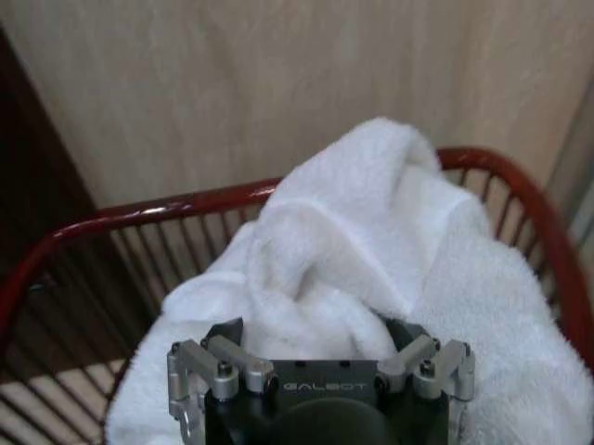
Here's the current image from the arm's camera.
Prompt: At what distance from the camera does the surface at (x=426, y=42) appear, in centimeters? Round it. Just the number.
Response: 27

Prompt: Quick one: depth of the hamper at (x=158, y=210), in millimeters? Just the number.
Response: 263

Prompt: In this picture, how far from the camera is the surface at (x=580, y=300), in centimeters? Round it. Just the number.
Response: 18

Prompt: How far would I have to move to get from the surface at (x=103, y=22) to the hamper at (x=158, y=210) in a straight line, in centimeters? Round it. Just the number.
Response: 12

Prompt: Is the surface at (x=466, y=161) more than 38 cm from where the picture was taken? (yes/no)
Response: No.

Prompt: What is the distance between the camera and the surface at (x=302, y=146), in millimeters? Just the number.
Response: 317

